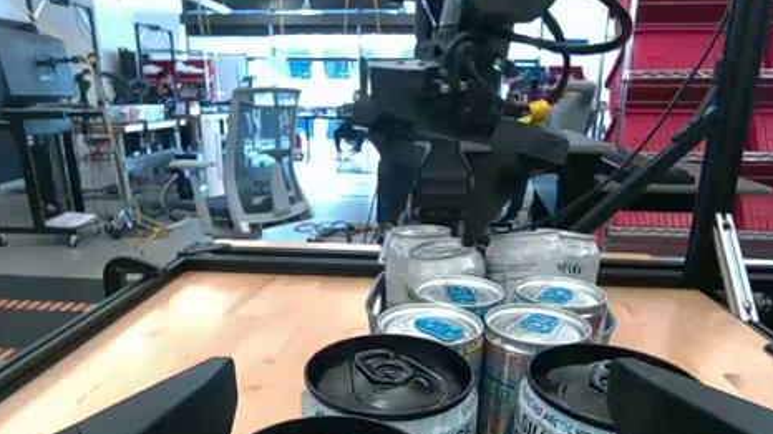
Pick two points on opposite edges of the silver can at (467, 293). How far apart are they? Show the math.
True size ≈ 4.9 cm
Opposite edges: (423, 281), (500, 303)
Size in the image = √((500 - 423)² + (303 - 281)²) = 80 px
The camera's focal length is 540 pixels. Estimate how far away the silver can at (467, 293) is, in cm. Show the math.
Depth = focal length · true size / size in the image = 540 · 4.9 / 80 = 33.1 cm
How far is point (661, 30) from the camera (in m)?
2.428
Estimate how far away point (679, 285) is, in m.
0.835
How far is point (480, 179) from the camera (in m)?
0.397
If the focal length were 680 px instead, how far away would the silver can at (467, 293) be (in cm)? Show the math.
Depth = focal length · true size / size in the image = 680 · 4.9 / 80 = 41.7 cm
